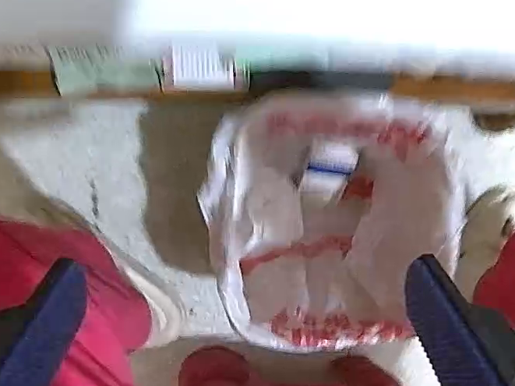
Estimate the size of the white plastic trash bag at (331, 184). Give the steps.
True size ~ 23.3 cm
Endpoints: (326, 94), (340, 348)
Size in the image = sqrt((340 - 326)**2 + (348 - 94)**2) = 254 px
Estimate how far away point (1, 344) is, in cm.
7.5
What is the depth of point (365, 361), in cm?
60.1
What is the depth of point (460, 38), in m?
0.132
